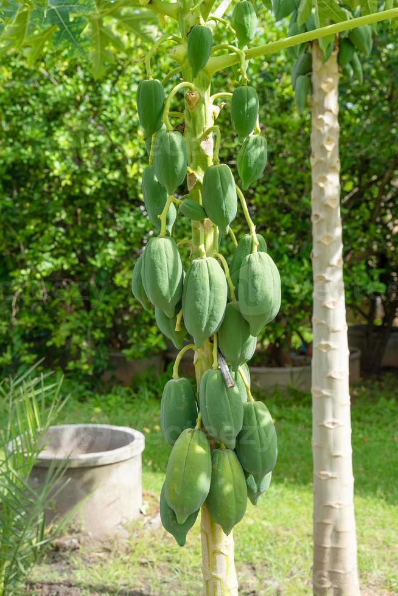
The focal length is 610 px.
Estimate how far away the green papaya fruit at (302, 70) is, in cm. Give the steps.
Edge pixels: (308, 51), (293, 88)
Actual size ≈ 14.9 cm
Apparent size = sqrt((308 - 293)^2 + (88 - 51)^2) = 40 px
Distance from the camera = focal length * actual size / apparent size = 610 * 14.9 / 40 = 227.2 cm
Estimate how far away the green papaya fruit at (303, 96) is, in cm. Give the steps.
Edge pixels: (302, 75), (302, 113)
Actual size ≈ 14.1 cm
Apparent size = 113 - 75 = 38 px
Distance from the camera = focal length * actual size / apparent size = 610 * 14.1 / 38 = 226.3 cm
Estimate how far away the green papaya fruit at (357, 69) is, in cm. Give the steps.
Edge pixels: (353, 53), (362, 82)
Actual size ≈ 12.6 cm
Apparent size = sqrt((362 - 353)^2 + (82 - 53)^2) = 30 px
Distance from the camera = focal length * actual size / apparent size = 610 * 12.6 / 30 = 256.2 cm
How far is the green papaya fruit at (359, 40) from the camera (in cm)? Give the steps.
Edge pixels: (366, 25), (365, 55)
Actual size ≈ 11.2 cm
Apparent size = sqrt((366 - 365)^2 + (55 - 25)^2) = 30 px
Distance from the camera = focal length * actual size / apparent size = 610 * 11.2 / 30 = 227.7 cm
